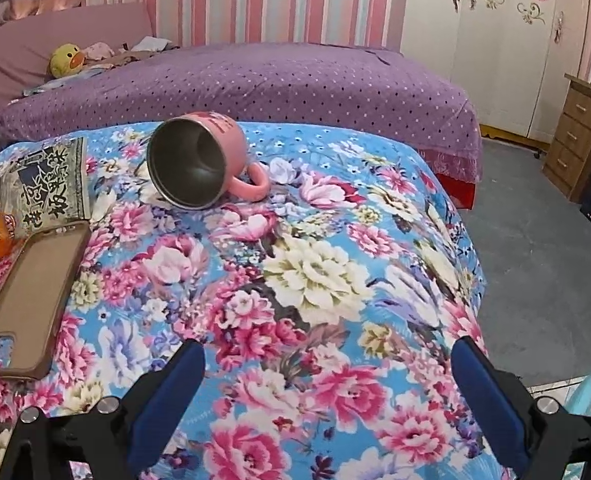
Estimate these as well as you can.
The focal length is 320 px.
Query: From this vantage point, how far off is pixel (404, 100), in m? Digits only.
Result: 0.80
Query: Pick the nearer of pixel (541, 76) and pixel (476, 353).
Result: pixel (476, 353)
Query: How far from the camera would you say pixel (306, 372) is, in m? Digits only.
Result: 0.14
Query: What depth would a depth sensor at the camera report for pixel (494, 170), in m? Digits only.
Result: 1.56
